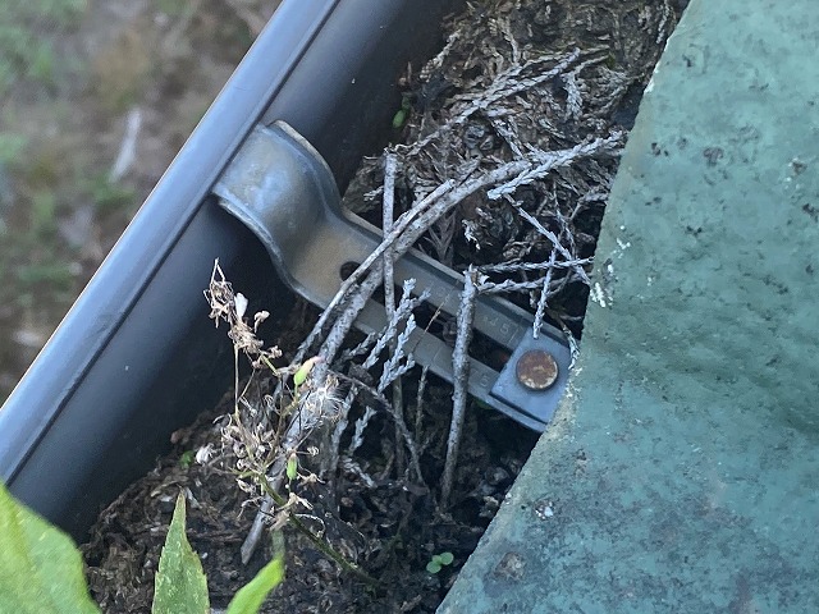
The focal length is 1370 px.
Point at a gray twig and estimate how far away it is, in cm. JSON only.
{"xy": [458, 379], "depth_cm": 39.0}
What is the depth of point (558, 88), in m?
0.43
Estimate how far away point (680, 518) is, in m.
0.32
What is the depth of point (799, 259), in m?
0.31
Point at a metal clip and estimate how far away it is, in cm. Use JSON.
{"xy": [342, 239], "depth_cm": 40.7}
